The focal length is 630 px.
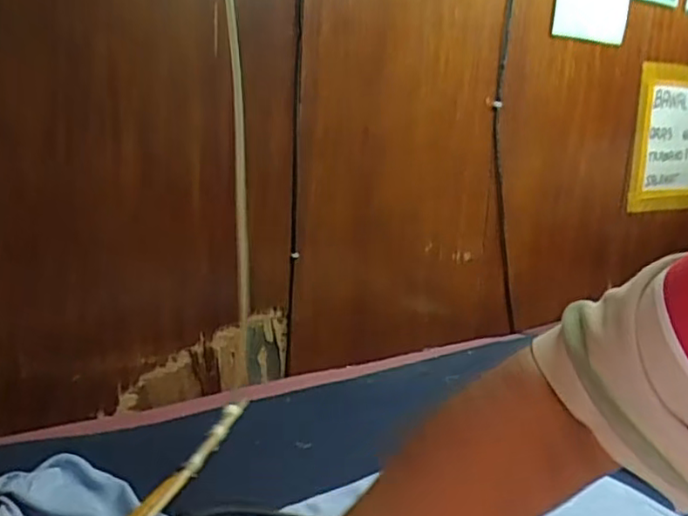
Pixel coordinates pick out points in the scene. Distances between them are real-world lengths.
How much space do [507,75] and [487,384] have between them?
923 millimetres

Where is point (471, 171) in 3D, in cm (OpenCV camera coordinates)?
(22.9, -15.6, 113.2)

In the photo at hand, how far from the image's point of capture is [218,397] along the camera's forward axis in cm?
89.2

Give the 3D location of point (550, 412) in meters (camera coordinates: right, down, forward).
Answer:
(0.103, 0.077, 0.314)

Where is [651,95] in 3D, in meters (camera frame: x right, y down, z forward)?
(0.678, -0.358, 1.386)

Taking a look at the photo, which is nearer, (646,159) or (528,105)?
(528,105)

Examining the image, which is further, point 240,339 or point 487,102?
point 487,102

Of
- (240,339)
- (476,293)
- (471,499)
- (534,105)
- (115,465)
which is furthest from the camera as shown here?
(476,293)

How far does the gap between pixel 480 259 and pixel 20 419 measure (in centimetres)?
85.5

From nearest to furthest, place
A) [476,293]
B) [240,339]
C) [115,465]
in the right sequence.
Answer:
1. [115,465]
2. [240,339]
3. [476,293]

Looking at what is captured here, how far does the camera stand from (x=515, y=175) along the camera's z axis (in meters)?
1.233

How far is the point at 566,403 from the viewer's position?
1.036ft

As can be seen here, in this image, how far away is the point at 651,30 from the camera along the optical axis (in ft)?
4.435

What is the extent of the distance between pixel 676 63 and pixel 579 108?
318 millimetres

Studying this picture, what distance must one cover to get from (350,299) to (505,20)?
1.908 feet

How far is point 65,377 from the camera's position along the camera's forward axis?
0.796 m

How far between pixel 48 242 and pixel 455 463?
2.300ft

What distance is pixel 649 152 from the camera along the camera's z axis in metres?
1.414

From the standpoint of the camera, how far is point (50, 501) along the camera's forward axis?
58.3 centimetres

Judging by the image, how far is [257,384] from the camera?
3.120 feet

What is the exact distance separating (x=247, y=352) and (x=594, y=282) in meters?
0.903

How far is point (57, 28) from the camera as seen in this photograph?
2.444 feet

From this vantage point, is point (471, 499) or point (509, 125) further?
point (509, 125)
